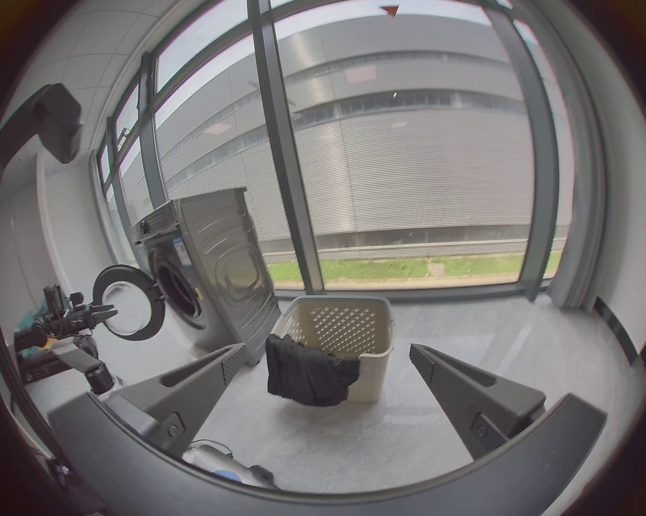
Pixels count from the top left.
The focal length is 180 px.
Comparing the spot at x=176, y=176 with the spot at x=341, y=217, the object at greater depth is the spot at x=176, y=176.
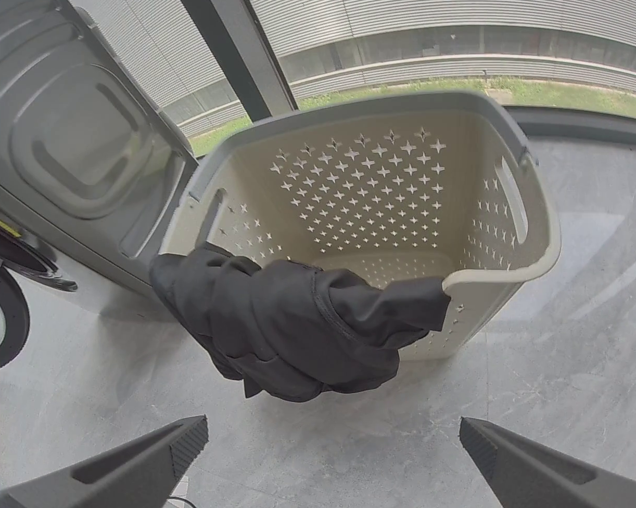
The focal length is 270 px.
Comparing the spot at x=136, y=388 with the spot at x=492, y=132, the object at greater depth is the spot at x=136, y=388.
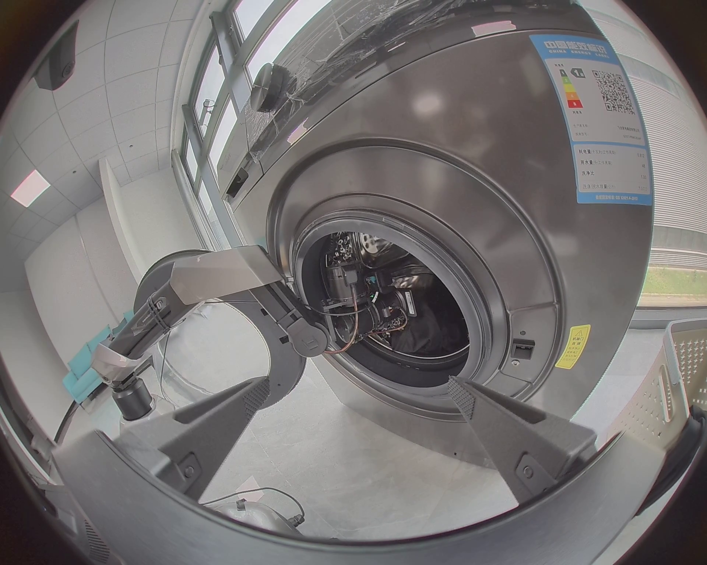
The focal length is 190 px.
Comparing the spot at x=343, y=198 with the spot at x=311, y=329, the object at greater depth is the spot at x=311, y=329.
